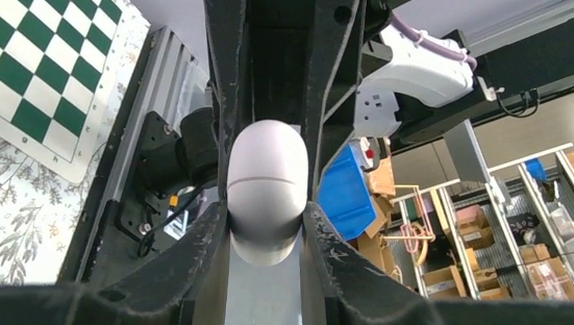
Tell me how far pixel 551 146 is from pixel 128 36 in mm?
4651

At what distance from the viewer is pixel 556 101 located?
15.193ft

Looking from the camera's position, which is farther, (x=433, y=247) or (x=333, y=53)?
(x=433, y=247)

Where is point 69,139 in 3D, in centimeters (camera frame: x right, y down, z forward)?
(-24.2, -2.6, 48.7)

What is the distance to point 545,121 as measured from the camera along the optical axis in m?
4.560

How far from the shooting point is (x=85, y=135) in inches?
20.10

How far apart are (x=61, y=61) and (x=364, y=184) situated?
636 mm

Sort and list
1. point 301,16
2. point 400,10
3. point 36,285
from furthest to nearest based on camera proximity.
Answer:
point 400,10, point 301,16, point 36,285

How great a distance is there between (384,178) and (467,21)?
2.847 m

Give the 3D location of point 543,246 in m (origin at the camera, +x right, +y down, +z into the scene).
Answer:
(2.036, 0.666, 3.629)

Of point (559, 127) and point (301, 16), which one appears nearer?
point (301, 16)

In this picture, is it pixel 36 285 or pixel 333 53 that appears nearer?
pixel 36 285

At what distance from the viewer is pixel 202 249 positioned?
98mm

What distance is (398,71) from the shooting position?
402mm

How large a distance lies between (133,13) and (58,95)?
0.835ft

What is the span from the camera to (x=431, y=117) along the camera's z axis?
1.696 feet

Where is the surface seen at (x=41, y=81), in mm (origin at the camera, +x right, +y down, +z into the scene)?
(-270, -89, 478)

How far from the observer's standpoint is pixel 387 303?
0.040 meters

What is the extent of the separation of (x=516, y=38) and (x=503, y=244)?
3408mm

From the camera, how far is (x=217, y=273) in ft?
0.332

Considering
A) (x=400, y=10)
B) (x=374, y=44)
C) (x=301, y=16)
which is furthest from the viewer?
(x=400, y=10)

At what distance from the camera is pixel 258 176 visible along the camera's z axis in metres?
0.125

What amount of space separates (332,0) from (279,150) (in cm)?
8.5
